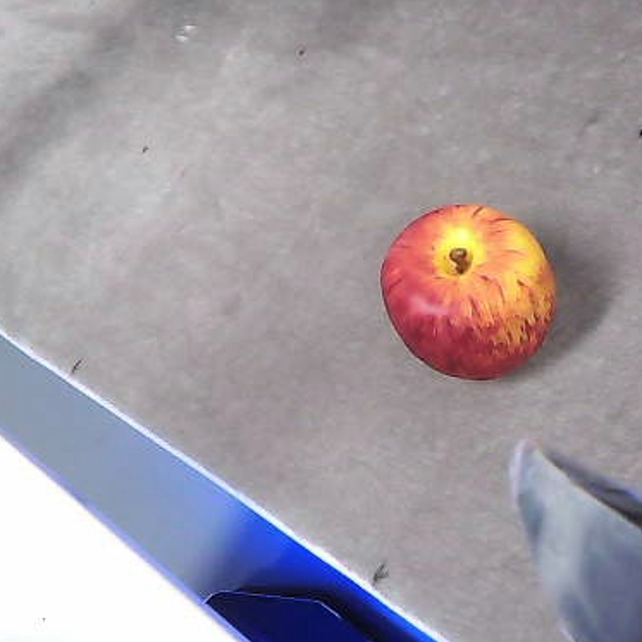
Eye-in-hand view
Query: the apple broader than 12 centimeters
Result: No.
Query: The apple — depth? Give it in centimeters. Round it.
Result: Approximately 31 centimeters.
